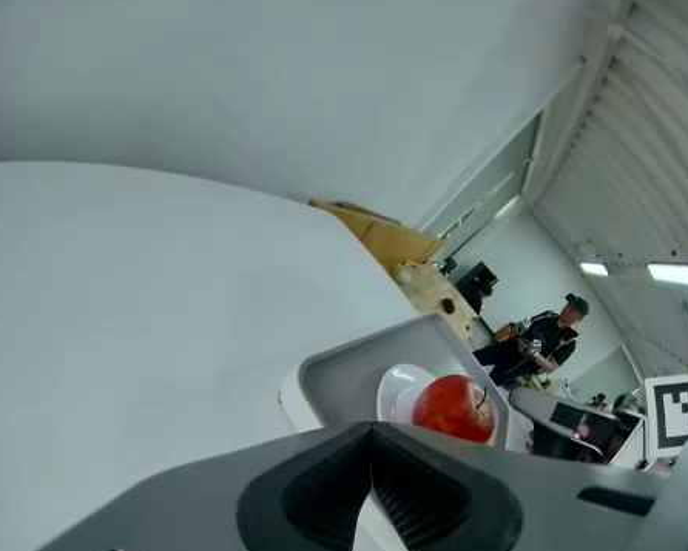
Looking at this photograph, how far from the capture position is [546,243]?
3.806 m

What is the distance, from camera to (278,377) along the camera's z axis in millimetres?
193

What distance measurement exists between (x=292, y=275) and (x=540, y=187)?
14.913ft

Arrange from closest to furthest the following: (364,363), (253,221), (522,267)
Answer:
(364,363) < (253,221) < (522,267)

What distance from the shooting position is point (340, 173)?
748 millimetres

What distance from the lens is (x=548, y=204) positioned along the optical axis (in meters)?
3.463

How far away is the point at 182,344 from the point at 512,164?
3.421 m

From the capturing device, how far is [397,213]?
4.063 feet

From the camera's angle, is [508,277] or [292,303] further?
[508,277]

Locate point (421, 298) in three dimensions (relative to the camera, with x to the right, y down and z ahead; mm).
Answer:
(515, 146, 1479)

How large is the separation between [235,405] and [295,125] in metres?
0.588

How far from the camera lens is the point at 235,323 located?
8.26 inches

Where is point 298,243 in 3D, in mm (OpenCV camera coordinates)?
(-75, -54, 388)

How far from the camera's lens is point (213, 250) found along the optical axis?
0.857 feet

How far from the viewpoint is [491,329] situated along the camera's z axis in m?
4.227

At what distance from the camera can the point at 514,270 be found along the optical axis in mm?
4120

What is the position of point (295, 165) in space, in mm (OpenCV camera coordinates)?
(-133, -299, 617)

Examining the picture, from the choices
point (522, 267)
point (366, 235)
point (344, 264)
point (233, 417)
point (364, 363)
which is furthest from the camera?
point (522, 267)

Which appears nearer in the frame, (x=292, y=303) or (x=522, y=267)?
(x=292, y=303)

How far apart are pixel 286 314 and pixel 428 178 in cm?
114.3

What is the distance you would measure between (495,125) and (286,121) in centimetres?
124.2

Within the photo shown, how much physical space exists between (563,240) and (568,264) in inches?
21.00

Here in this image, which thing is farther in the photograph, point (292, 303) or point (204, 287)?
point (292, 303)
